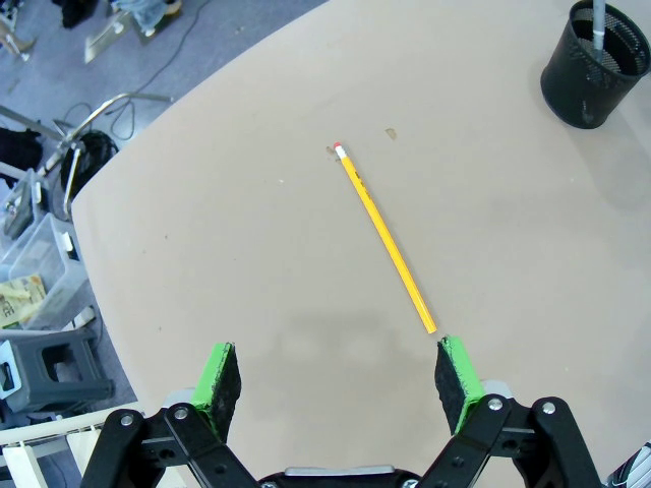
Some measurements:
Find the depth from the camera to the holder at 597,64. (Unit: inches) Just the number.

7.6

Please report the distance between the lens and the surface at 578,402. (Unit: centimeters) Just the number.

25.0

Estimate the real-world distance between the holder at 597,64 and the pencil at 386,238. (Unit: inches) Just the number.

8.9

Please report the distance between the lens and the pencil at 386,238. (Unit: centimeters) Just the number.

30.5

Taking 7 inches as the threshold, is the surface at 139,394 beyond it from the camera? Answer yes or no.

yes

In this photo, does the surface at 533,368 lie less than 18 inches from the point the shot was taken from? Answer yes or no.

yes

